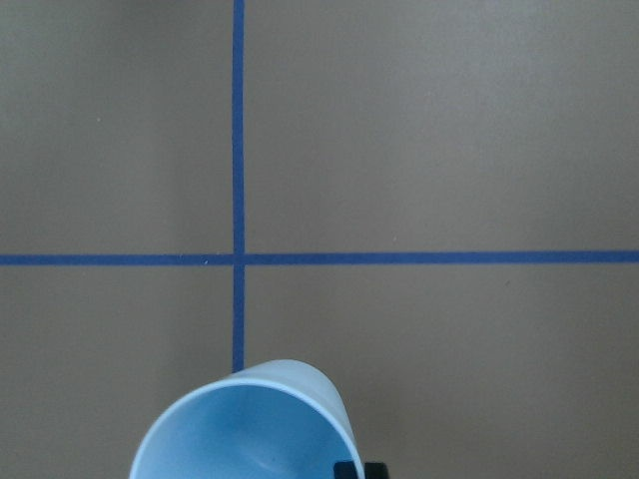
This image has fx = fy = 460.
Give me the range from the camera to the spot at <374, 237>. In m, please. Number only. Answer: 0.344
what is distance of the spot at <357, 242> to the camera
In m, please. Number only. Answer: 0.344
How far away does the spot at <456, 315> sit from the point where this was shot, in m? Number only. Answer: 0.341
